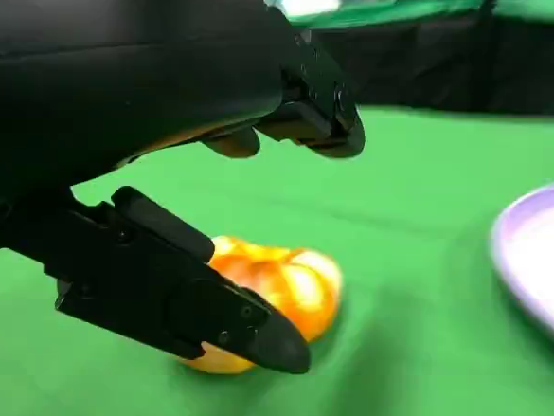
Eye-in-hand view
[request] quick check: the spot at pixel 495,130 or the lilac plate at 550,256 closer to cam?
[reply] the lilac plate at 550,256
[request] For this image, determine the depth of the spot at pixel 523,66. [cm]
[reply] about 70.2 cm
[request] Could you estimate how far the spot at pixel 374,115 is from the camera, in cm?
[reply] about 53.1 cm
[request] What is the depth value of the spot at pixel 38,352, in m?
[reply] about 0.234 m
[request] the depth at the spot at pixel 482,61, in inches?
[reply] about 28.7 in
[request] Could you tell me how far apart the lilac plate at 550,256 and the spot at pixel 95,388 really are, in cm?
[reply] about 27.6 cm
